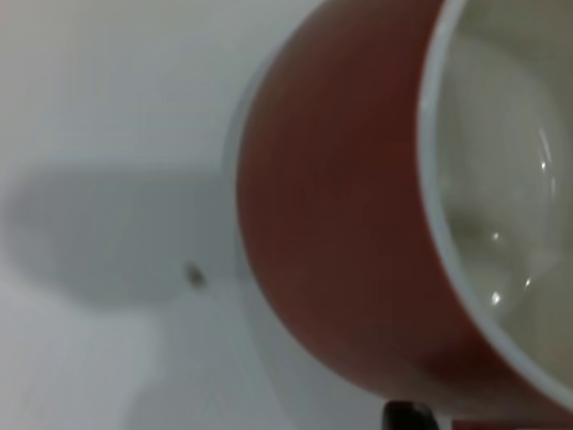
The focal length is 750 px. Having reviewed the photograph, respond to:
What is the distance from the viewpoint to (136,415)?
0.16 m

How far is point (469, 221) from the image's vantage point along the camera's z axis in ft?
0.61

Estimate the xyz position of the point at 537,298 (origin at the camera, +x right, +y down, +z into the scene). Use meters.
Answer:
(0.061, 0.020, 0.184)

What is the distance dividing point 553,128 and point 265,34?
75 millimetres

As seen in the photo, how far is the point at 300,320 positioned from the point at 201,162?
0.04 metres

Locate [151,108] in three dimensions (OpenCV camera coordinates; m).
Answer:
(-0.030, -0.023, 0.167)

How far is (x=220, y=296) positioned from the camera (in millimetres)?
170

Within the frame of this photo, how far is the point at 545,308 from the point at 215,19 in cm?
10.2

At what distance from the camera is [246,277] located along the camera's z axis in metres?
0.17

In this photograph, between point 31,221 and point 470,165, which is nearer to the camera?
point 31,221

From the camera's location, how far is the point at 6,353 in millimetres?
157

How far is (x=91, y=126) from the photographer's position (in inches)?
6.42

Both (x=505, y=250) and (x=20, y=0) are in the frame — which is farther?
(x=505, y=250)

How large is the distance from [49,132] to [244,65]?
45 mm

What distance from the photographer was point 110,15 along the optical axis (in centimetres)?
16.5

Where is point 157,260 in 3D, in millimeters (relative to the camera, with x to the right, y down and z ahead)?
(-28, 10, 166)

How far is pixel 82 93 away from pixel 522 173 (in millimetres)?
107

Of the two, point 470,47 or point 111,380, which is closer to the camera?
point 111,380

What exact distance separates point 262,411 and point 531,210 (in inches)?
3.27

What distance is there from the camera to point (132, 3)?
16.6cm

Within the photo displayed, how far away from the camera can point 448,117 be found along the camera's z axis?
185mm
